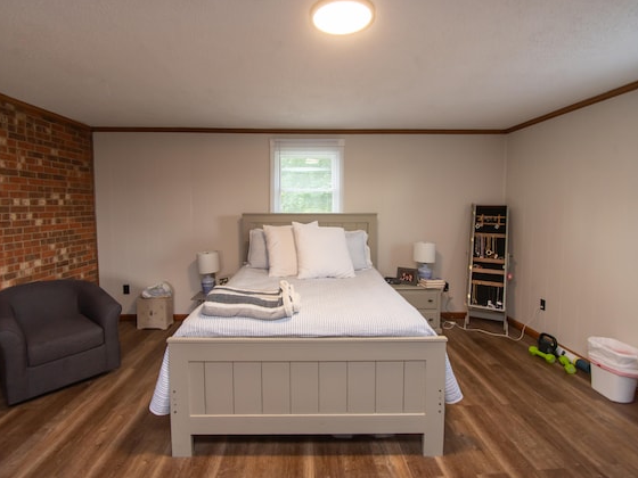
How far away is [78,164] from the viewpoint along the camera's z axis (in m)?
3.59

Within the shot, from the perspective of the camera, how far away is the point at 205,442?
1967mm

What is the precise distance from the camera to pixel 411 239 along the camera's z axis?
4.04 meters

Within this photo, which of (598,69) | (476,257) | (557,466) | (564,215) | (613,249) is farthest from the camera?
(476,257)

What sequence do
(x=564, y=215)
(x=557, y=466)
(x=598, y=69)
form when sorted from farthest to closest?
(x=564, y=215) → (x=598, y=69) → (x=557, y=466)

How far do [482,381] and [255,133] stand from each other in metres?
3.25

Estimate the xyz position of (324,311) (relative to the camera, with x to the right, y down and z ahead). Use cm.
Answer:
(3, 42, 199)

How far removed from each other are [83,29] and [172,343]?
1619 millimetres

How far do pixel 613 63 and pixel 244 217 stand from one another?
3213mm

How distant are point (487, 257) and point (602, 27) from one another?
252 centimetres

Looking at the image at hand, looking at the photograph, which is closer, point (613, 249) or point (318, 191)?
point (613, 249)

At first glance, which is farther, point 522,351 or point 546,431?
point 522,351

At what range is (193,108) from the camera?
10.0 feet

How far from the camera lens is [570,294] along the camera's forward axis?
302cm

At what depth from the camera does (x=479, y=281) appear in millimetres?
3818

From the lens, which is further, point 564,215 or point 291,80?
point 564,215

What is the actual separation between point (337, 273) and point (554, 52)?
208 cm

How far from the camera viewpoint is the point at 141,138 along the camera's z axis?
384 centimetres

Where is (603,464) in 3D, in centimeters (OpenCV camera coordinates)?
(147, 117, 178)

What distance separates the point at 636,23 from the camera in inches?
63.7

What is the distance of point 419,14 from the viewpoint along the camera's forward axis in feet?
5.11

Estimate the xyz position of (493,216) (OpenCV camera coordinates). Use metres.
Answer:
(1.93, -0.25, 3.81)

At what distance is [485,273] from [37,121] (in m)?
4.65
